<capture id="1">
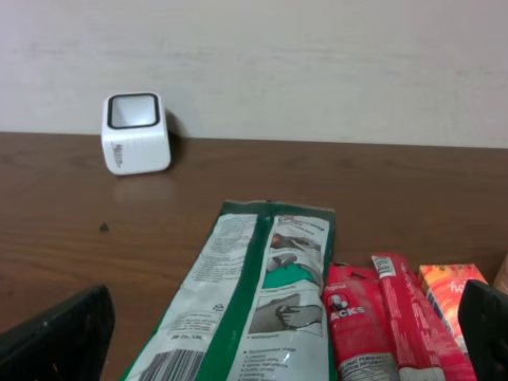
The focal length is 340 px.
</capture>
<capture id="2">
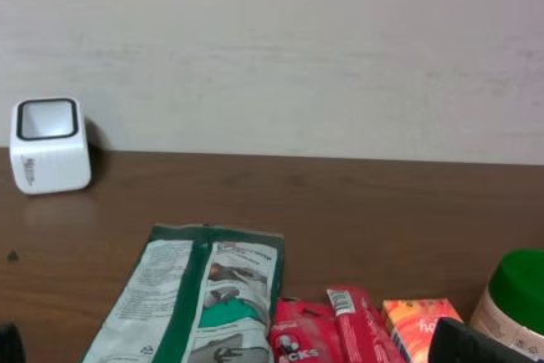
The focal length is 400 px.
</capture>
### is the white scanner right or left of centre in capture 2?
Left

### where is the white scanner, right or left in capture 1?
Left

